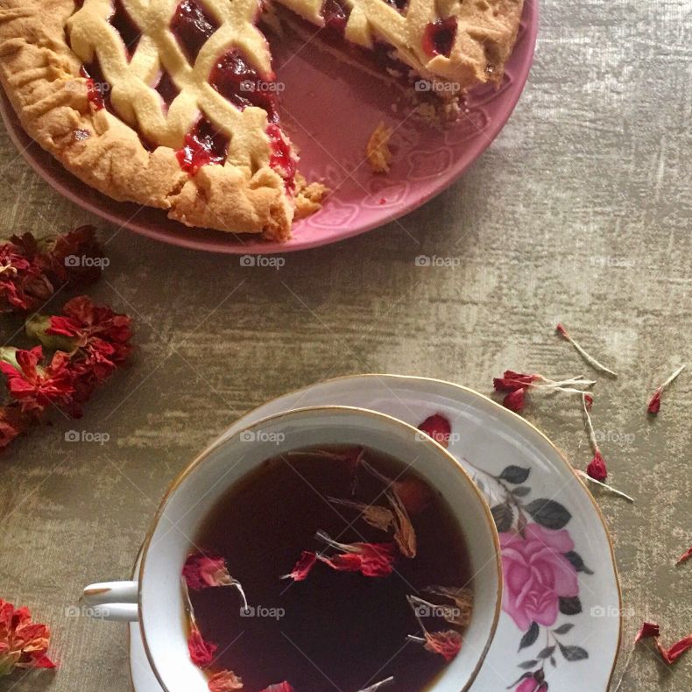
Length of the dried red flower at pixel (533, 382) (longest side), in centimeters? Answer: Roughly 2.9 cm at its longest.
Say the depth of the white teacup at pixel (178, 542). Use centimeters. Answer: The camera is 34.1 cm from the white teacup at pixel (178, 542).
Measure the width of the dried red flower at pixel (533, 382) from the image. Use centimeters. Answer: Looks like 1.1 cm.
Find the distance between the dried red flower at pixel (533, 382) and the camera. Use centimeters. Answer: I'd say 40.3 cm.
